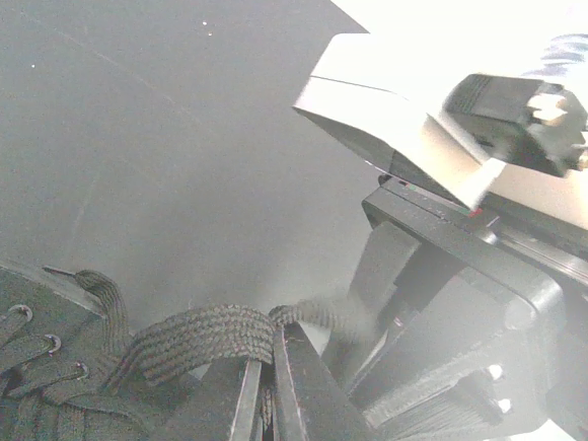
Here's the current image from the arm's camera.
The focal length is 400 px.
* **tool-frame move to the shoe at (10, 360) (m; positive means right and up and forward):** (-0.094, -0.044, 0.031)
